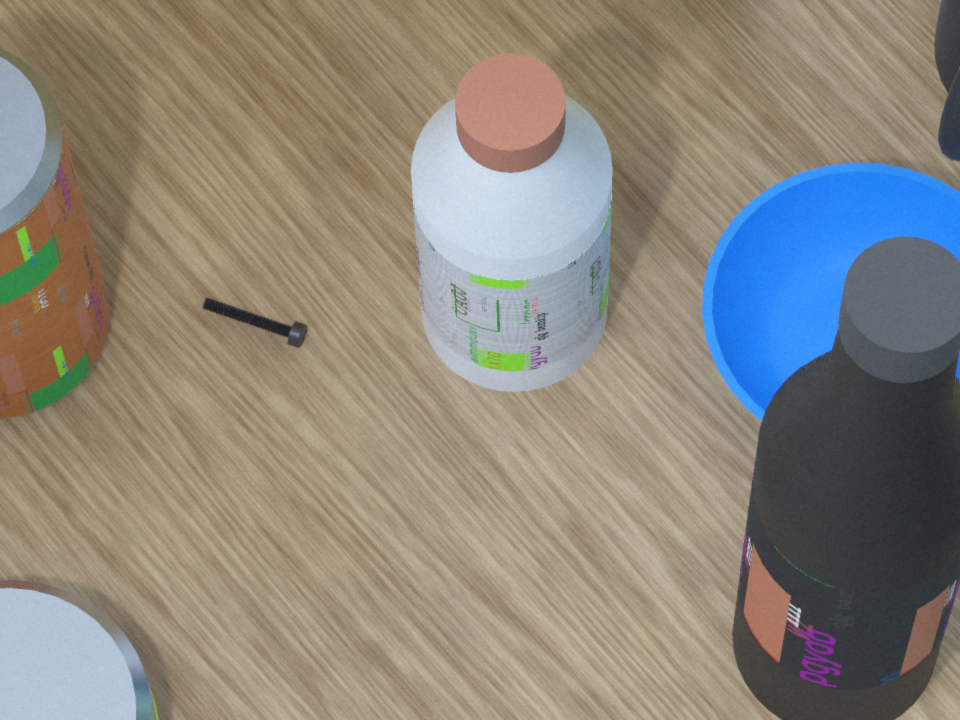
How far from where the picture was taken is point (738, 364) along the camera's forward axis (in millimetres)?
1049

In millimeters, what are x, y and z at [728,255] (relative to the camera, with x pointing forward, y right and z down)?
(1054, 74, -31)

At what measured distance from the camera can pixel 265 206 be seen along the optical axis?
1093 millimetres

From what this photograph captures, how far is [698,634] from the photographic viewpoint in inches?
40.62

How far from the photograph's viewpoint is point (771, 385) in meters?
1.056

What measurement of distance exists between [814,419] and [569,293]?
155mm

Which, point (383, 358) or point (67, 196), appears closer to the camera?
point (67, 196)

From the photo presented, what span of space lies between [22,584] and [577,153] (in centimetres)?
20.1

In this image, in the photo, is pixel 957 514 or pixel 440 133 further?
pixel 440 133

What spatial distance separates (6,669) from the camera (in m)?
0.994

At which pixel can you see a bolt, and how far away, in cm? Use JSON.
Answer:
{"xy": [259, 321], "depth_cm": 107.1}

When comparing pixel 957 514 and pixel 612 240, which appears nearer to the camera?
pixel 957 514

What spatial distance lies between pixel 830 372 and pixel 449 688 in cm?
21.5

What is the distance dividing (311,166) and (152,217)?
5.2 centimetres

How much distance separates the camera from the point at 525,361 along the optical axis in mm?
1046

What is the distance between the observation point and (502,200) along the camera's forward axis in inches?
38.30

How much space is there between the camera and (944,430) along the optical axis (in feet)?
2.847

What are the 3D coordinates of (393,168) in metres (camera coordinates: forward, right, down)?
(1.098, -0.027, -0.059)
